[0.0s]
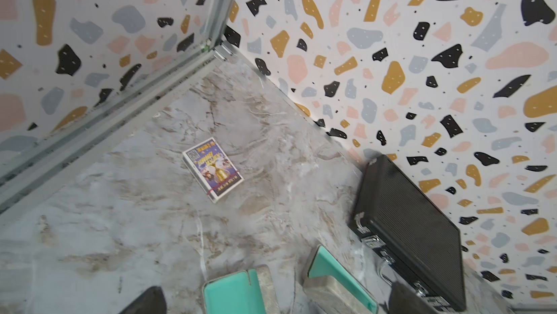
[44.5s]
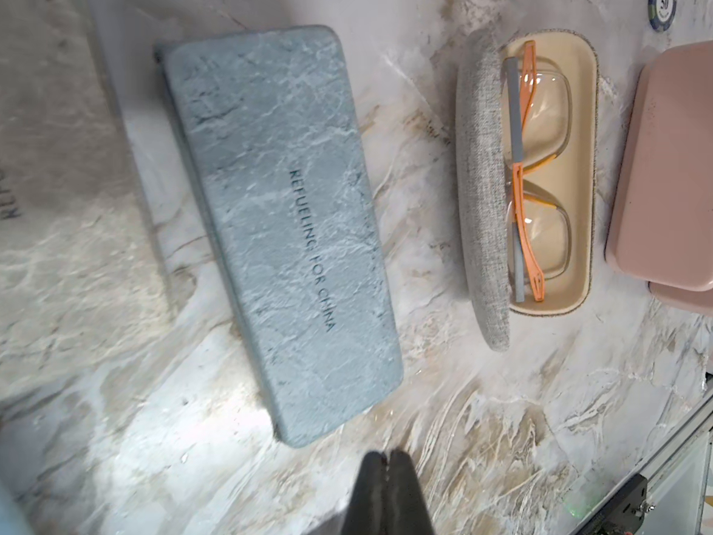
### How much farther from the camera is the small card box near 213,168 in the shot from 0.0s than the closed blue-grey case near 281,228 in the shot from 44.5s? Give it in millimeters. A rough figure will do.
209 mm

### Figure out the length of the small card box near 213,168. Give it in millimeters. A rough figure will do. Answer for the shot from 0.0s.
approximately 87 mm

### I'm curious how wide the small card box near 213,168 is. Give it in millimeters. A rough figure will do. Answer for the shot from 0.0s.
approximately 61 mm

